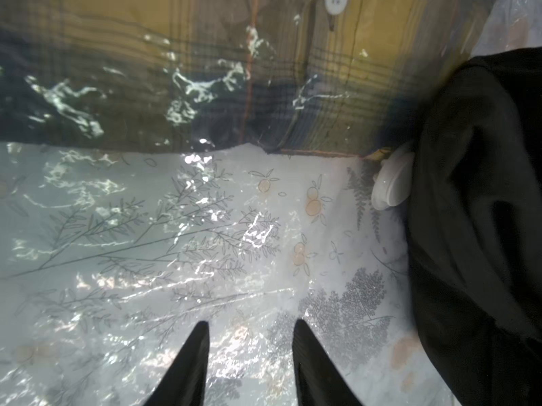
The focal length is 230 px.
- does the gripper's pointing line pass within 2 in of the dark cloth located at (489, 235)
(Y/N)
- N.
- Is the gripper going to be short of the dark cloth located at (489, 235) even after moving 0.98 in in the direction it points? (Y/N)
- Y.
